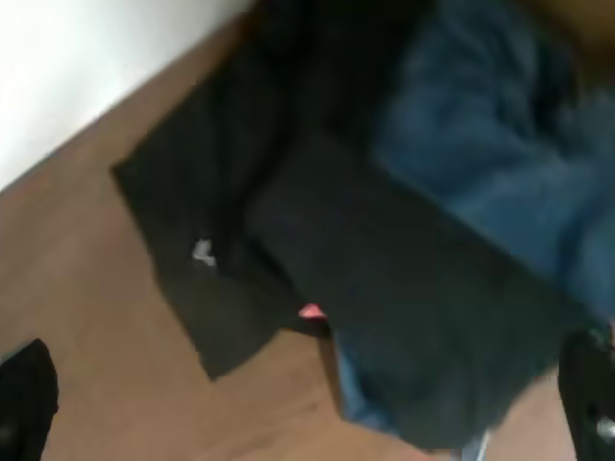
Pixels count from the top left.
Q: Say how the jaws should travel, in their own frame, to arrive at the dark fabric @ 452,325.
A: Right 116 millimetres; down 164 millimetres; forward 207 millimetres.
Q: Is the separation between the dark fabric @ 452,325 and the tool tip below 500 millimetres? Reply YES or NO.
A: YES.
